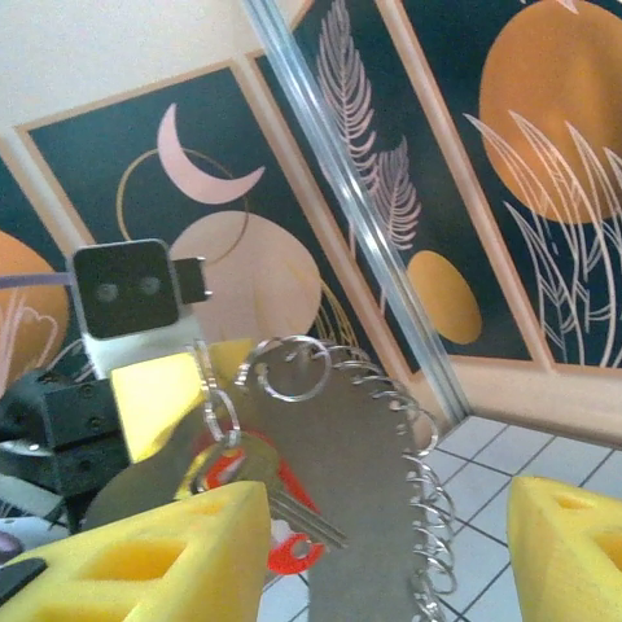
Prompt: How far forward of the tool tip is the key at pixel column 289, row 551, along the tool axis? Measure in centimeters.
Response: about 4.1 centimeters

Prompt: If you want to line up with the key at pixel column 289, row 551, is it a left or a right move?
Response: left

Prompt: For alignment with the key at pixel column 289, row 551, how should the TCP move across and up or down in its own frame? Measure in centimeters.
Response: left by 2.9 centimeters / down by 6.4 centimeters

